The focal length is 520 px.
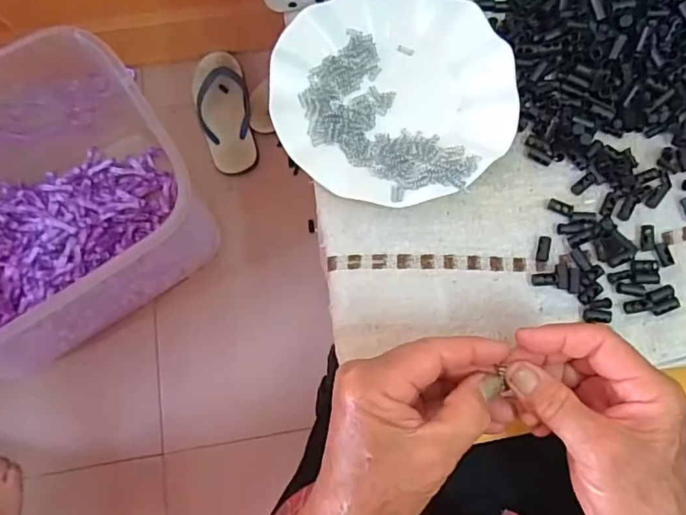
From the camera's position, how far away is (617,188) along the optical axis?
1.224ft

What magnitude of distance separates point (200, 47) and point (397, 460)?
89.1cm

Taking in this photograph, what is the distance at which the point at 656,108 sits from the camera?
1.225 ft

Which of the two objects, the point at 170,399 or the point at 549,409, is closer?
the point at 549,409

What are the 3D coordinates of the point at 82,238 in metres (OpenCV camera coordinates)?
(-0.408, -0.031, 0.872)

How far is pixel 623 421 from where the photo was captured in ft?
0.850

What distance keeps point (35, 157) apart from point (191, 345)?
1.466ft

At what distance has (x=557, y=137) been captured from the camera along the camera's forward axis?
38.5 cm

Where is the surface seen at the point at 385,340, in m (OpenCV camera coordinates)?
(0.031, 0.059, 0.372)

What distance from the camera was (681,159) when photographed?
14.70 inches

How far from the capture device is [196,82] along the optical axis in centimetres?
93.4

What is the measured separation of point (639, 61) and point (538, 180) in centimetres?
11.7

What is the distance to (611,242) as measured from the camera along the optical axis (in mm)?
361

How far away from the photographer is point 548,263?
0.373 meters

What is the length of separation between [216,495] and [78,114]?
680 mm

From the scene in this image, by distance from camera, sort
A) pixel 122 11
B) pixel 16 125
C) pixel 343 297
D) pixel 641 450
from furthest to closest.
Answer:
pixel 16 125 → pixel 122 11 → pixel 343 297 → pixel 641 450

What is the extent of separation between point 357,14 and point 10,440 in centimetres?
81.6

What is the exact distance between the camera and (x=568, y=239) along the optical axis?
1.210 ft

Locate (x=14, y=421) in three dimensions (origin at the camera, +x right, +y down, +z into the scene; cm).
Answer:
(-49.0, 24.6, 84.9)

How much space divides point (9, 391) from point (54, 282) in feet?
0.585

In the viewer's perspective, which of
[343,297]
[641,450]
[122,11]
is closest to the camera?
[641,450]

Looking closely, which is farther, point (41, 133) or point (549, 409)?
point (41, 133)
